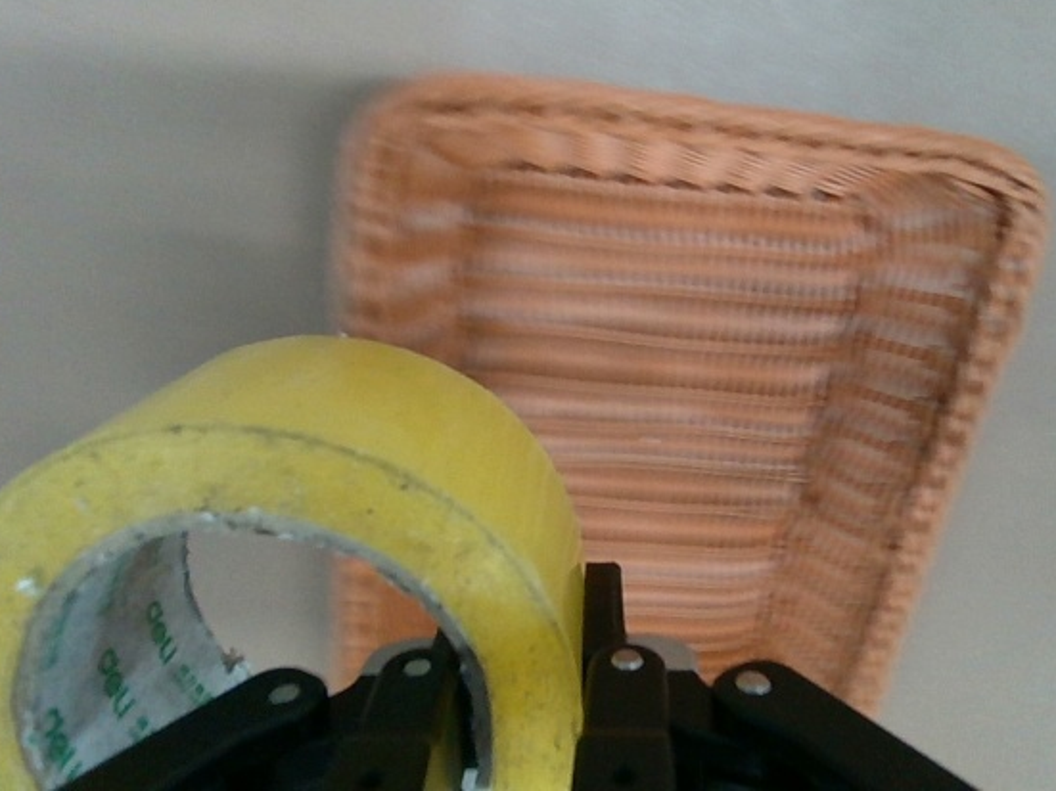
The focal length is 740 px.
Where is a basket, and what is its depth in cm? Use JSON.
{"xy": [738, 370], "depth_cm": 33.0}
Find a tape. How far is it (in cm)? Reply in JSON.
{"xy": [376, 466], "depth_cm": 10.2}
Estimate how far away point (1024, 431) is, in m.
0.365
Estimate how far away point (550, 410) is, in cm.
32.7
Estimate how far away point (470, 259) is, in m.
0.297
